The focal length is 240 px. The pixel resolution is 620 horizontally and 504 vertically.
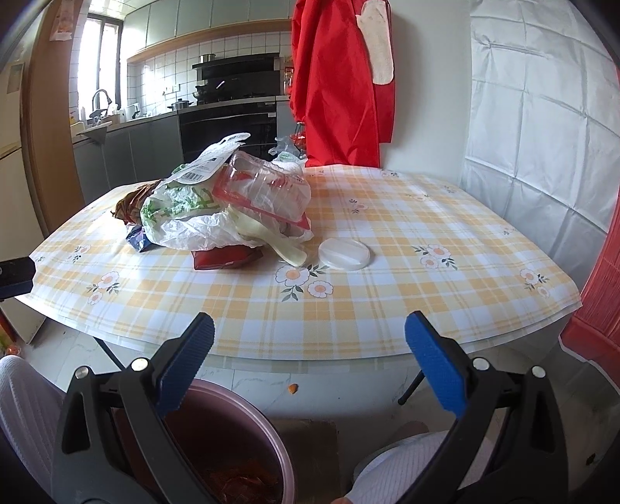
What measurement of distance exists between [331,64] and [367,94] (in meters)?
0.13

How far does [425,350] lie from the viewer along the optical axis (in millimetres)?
84

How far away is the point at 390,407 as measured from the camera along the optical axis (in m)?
0.54

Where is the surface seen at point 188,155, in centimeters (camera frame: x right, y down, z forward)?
(-114.3, -86.4, 189.8)

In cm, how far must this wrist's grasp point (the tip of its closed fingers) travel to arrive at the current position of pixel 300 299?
11.4

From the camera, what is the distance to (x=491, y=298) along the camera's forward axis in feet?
0.75

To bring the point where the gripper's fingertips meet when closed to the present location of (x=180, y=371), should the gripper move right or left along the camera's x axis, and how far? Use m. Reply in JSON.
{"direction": "left", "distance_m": 0.049}

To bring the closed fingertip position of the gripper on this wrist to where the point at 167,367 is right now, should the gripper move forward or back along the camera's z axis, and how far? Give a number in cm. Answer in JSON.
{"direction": "back", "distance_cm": 6.6}

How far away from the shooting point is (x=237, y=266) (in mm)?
285

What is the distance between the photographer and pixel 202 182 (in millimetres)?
257

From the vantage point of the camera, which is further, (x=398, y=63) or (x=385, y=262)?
(x=398, y=63)

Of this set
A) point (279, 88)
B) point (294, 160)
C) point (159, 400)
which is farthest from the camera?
point (279, 88)

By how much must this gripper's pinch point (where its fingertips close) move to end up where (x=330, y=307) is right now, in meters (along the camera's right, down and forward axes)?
(0.019, 0.022, 0.102)

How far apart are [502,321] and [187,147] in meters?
2.36

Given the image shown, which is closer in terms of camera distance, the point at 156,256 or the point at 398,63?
the point at 156,256

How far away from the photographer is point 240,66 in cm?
182.2

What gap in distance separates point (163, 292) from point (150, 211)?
4.08 inches

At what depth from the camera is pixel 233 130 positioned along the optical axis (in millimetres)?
1825

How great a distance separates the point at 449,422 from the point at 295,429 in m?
0.45

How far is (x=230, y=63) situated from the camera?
1771 millimetres

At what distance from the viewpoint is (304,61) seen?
0.51 metres

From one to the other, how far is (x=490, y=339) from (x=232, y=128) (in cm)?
216.9

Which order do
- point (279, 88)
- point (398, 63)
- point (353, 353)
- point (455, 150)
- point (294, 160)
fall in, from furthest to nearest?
point (279, 88), point (294, 160), point (455, 150), point (398, 63), point (353, 353)

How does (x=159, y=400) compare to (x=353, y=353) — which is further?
(x=353, y=353)

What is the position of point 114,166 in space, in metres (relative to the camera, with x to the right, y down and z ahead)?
(-1.476, -0.613, 1.263)

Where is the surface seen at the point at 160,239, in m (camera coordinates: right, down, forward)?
(-0.178, -0.011, 0.243)

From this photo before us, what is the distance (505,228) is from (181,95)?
2.97 meters
